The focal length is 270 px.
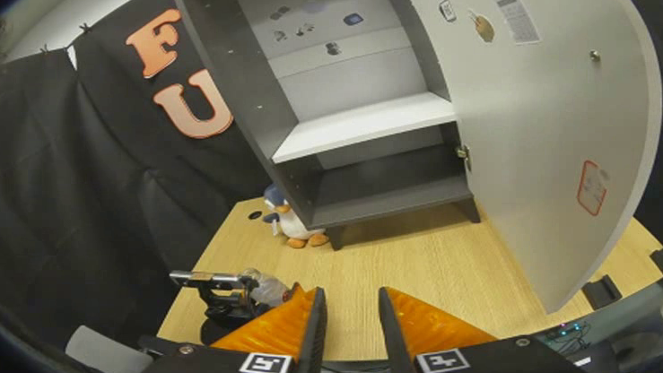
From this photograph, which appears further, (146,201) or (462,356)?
(146,201)

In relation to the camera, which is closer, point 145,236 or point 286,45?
point 286,45

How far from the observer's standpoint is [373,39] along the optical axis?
66.3 centimetres

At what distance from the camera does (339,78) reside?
29.51 inches

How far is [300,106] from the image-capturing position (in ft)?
2.659

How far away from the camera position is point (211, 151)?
3.486 ft

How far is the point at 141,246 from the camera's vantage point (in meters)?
1.148

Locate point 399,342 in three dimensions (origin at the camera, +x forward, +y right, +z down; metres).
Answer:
(0.085, 0.026, 0.068)

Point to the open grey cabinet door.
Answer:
[542, 113]

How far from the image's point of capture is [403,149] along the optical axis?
87.5 cm

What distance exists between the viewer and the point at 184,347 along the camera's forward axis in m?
0.068

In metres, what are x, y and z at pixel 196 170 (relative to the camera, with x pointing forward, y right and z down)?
(1.113, -0.613, -0.086)

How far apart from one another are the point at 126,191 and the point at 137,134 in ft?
1.069

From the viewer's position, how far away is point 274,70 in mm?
731

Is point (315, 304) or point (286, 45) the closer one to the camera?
point (315, 304)

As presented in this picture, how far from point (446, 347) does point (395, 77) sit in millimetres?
809

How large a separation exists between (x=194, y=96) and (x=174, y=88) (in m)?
0.105

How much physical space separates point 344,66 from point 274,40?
231 mm
